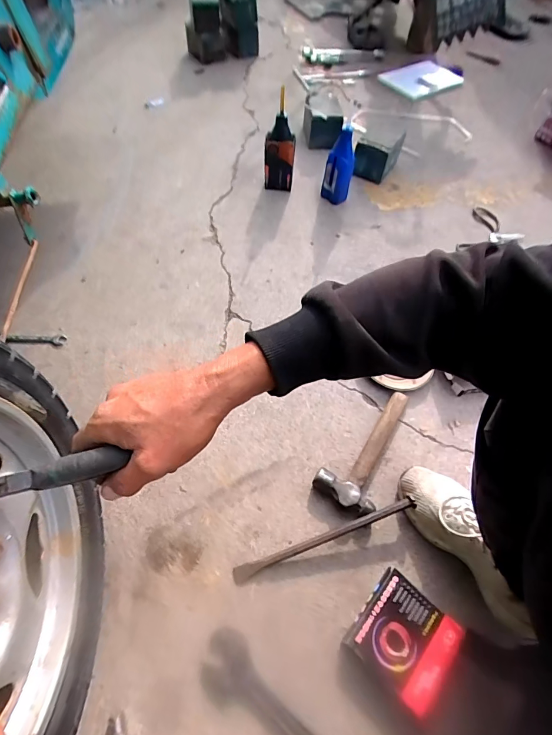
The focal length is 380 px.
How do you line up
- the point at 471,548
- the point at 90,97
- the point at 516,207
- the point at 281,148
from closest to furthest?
the point at 471,548
the point at 281,148
the point at 516,207
the point at 90,97

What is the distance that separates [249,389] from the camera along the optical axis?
0.280 m

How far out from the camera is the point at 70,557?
42.7 centimetres

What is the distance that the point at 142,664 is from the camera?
0.511m

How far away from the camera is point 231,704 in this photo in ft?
1.628

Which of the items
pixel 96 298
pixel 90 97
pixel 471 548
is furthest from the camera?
pixel 90 97

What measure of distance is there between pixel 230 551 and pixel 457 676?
1.147 feet

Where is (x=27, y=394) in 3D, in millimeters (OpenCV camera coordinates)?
(-247, 27, 377)

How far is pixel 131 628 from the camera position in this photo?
1.737 feet

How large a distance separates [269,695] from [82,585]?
295 mm

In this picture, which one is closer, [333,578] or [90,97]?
[333,578]

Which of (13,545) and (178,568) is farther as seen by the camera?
(178,568)

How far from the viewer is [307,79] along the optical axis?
1.485 metres

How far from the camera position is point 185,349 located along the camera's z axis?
0.788 m

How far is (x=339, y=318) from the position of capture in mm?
281

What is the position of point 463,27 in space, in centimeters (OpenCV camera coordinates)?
(73.0, -132.6, 147.5)

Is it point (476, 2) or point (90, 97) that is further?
point (476, 2)

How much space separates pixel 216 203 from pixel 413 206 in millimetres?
560

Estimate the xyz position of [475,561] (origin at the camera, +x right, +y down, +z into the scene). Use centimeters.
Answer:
(30.8, 29.9, 58.4)

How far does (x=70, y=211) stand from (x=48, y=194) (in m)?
0.218

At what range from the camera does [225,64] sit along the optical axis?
1.513 meters

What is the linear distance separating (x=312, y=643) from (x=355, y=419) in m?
0.358
